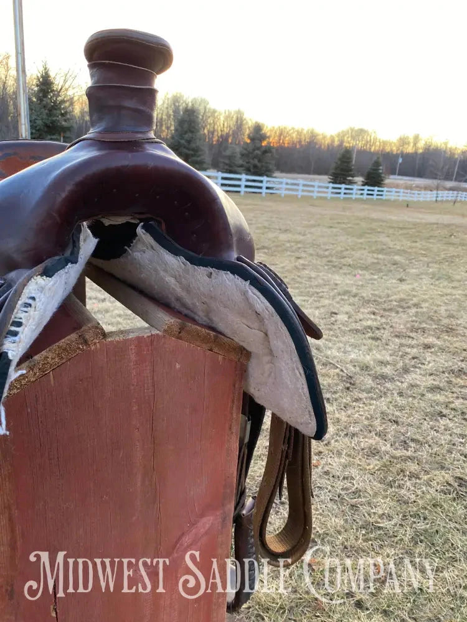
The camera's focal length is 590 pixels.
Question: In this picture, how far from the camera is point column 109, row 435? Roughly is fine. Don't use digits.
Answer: Twenty-eight inches.

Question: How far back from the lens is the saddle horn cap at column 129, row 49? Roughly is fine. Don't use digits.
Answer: Twenty-seven inches.

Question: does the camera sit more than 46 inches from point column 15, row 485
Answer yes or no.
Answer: No.

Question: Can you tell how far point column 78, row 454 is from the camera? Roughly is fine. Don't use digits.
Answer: Twenty-eight inches.

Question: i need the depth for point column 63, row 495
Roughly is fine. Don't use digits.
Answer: Twenty-eight inches.

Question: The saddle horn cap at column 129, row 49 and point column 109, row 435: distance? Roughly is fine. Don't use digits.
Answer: Eighteen inches.

